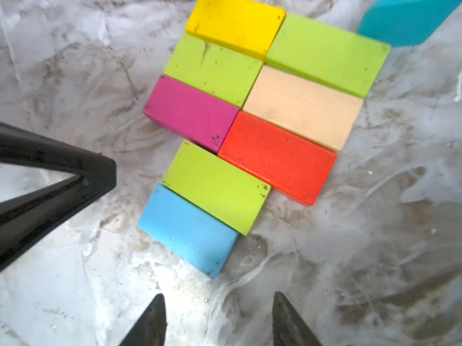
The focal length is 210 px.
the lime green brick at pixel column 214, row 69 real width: 2.9 cm.
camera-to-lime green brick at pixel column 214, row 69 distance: 13.2 cm.
